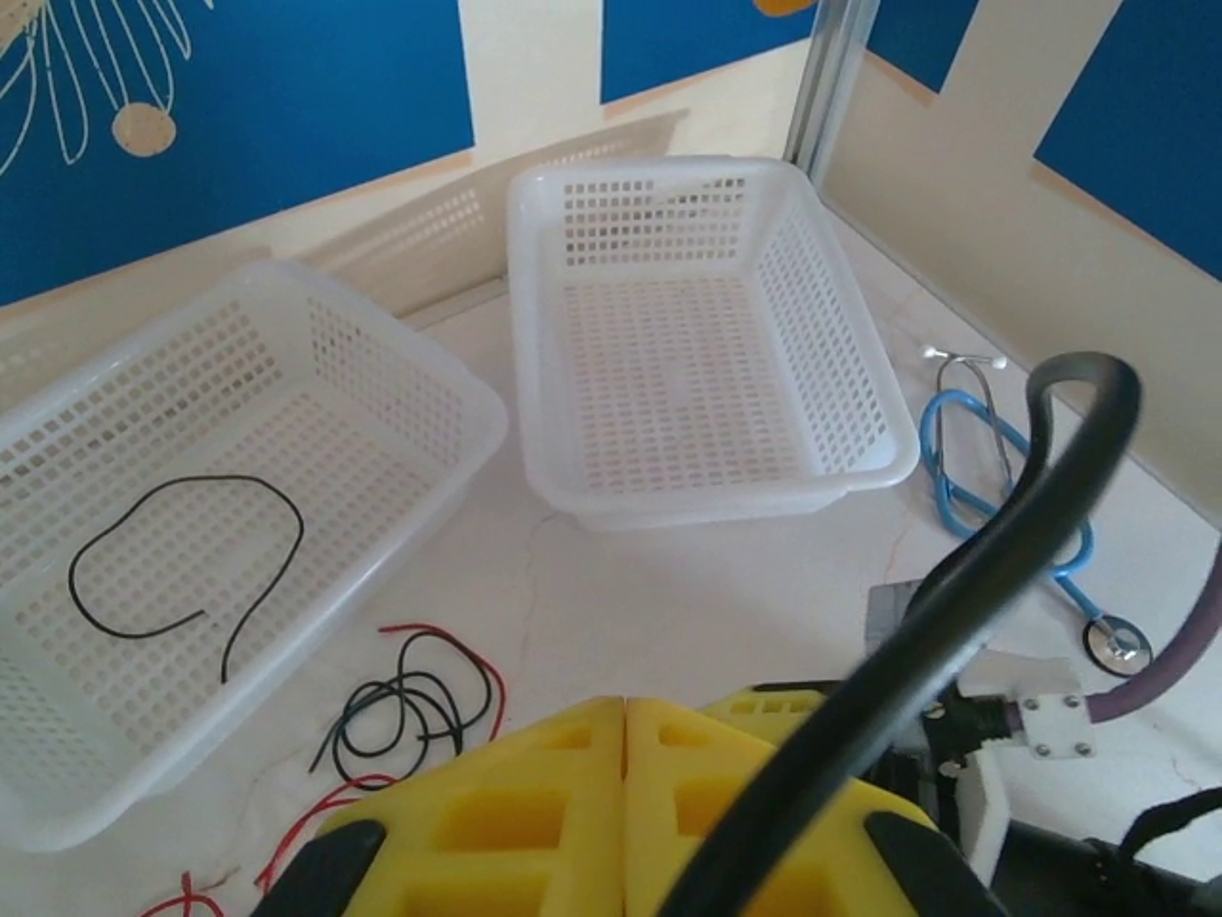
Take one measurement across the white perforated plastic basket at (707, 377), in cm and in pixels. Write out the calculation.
Physical span: about 26.5 cm
Edges: (516, 354), (871, 322)
Apparent span = sqrt((871 - 516)^2 + (354 - 322)^2) = 356 px
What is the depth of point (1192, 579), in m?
0.57
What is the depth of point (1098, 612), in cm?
54.1
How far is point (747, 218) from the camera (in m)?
0.70
